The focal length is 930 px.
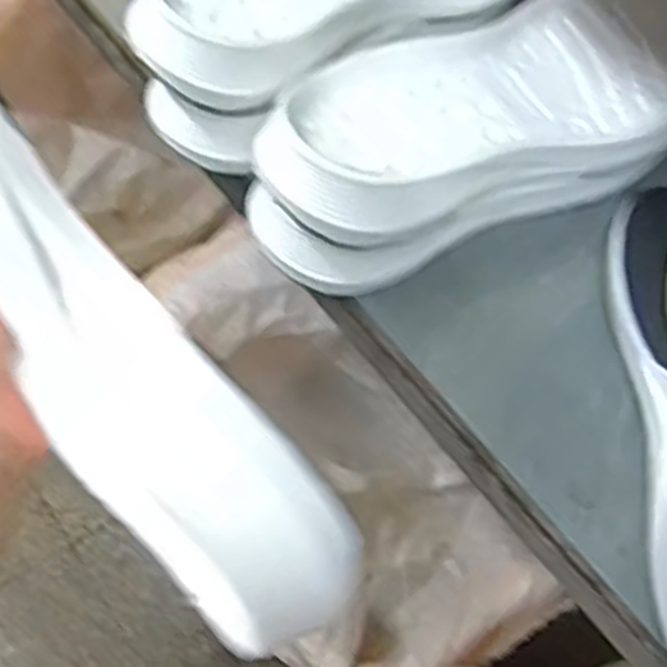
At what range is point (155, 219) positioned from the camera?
1260 mm

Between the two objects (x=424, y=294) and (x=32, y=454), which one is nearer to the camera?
(x=32, y=454)

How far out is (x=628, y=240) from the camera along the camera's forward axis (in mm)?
516

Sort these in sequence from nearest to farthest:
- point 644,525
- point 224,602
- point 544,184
point 224,602 < point 644,525 < point 544,184

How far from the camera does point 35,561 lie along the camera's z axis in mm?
1351

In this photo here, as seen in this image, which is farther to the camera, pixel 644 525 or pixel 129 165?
pixel 129 165

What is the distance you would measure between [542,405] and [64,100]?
102.9 cm

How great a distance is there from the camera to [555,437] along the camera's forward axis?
47.9 cm

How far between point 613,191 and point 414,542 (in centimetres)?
73.8

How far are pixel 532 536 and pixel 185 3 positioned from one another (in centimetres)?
32.2

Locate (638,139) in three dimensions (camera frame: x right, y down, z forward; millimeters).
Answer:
(157, -98, 514)

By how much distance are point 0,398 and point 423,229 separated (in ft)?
0.82

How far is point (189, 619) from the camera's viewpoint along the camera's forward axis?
1312mm

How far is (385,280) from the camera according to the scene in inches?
20.07

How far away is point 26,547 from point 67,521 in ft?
0.28

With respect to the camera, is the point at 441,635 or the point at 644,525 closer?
the point at 644,525

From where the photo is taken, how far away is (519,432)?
1.583 ft

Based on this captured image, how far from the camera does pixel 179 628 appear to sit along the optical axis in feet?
4.31

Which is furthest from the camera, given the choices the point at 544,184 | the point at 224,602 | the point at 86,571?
the point at 86,571

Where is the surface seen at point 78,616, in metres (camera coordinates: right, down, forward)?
(-0.377, 0.418, 1.322)

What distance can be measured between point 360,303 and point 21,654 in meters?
1.04

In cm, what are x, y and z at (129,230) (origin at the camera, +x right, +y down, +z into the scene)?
(-27.5, -13.7, 126.0)

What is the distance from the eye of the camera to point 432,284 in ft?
1.69
